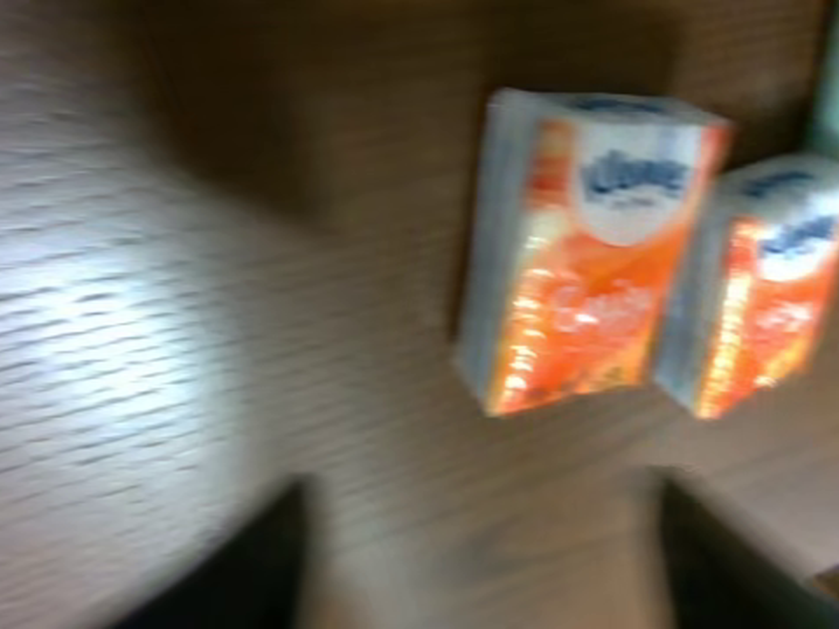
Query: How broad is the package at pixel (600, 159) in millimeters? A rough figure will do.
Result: 50
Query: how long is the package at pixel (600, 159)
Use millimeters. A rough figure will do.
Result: 73
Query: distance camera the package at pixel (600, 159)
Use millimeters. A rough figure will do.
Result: 117
